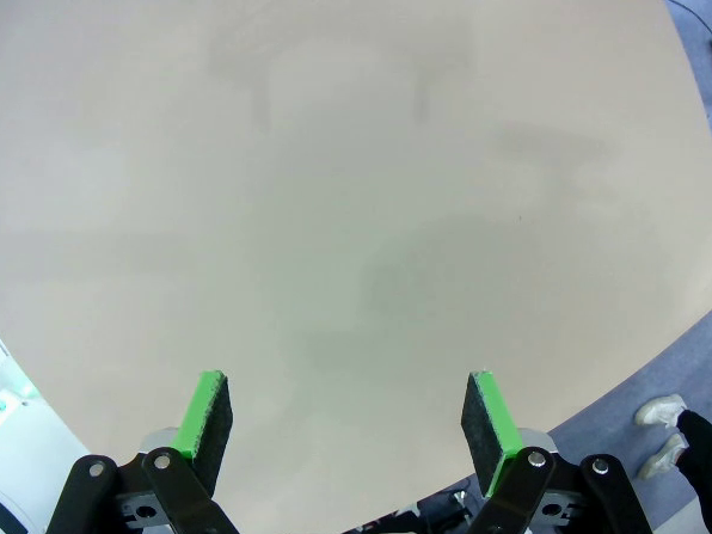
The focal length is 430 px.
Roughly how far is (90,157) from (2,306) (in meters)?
0.148

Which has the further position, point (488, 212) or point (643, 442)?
point (643, 442)

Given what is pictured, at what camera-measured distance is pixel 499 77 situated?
0.247 metres

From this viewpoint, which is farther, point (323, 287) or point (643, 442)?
point (643, 442)

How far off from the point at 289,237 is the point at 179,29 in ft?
0.493

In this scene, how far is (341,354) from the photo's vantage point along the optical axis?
0.292 metres

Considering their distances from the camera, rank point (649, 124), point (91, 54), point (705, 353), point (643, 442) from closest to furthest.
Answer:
point (91, 54), point (649, 124), point (705, 353), point (643, 442)

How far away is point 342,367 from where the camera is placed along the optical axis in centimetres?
29.5

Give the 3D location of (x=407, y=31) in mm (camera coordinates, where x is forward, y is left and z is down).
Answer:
(235, -32, -144)

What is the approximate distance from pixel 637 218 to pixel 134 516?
354 mm

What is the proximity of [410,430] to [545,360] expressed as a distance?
120 mm

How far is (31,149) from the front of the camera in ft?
0.749

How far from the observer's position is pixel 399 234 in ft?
0.891

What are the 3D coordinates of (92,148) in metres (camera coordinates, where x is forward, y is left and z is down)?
(0.235, 0.170, -0.078)

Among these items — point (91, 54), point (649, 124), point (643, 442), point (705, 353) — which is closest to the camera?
point (91, 54)

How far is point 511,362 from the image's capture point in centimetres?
30.9

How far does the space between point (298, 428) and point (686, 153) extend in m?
0.386

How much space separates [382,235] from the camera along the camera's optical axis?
0.889ft

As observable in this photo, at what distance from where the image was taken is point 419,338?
11.60 inches

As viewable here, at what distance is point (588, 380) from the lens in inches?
12.75

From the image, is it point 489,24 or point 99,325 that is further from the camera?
point 99,325

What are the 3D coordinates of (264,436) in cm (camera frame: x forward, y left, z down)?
(30.8, 7.0, 13.0)

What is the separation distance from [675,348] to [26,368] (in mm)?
2010
